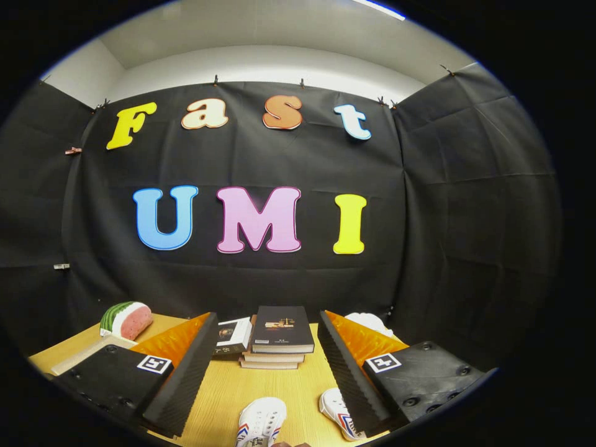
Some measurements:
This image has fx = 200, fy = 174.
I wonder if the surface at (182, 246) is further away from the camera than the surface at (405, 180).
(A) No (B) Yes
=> (A) No
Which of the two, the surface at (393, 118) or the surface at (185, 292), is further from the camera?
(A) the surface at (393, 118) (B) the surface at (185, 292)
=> (A) the surface at (393, 118)
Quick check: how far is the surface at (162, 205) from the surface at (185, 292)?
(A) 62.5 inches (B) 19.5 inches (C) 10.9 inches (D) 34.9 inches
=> (B) 19.5 inches
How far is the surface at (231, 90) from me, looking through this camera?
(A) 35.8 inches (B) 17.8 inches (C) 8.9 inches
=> (A) 35.8 inches
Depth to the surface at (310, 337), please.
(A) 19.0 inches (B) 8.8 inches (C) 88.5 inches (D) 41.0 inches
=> (A) 19.0 inches
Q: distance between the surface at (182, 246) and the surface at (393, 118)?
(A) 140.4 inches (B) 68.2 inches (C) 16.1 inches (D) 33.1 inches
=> (B) 68.2 inches
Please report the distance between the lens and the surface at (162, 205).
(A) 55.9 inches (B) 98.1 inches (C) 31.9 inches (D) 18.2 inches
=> (C) 31.9 inches
